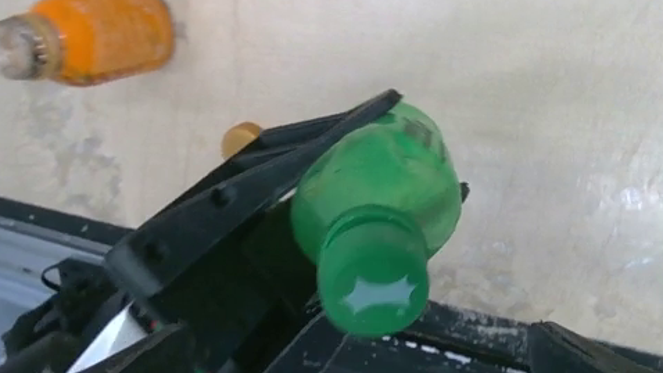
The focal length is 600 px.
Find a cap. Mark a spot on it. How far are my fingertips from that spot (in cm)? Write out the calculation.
Where the fingertips would meet: at (360, 343), depth: about 14.6 cm
Cap: at (373, 257), depth: about 15.6 cm
Ahead = object depth - fingertip depth = 15.6 - 14.6 = 1.0 cm
Right of the fingertips: about 0.3 cm
Down from the fingertips: about -2.0 cm
Distance = sqrt(ahead^2 + right^2 + down^2) = sqrt(1.0^2 + 0.3^2 + (-2.0)^2) = 2.3 cm
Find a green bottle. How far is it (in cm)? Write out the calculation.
Pixel: (377, 197)
Edge pixels: (306, 253), (459, 192)
Size in pixels = sqrt((459 - 306)^2 + (253 - 192)^2) = 165 px
True size: about 5.8 cm
Distance from the camera = focal length * true size / size in pixels = 600 * 5.8 / 165 = 21.1 cm
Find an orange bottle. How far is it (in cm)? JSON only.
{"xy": [92, 38], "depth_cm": 38.1}
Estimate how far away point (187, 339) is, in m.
0.14
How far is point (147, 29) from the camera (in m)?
0.42
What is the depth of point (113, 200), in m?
0.54
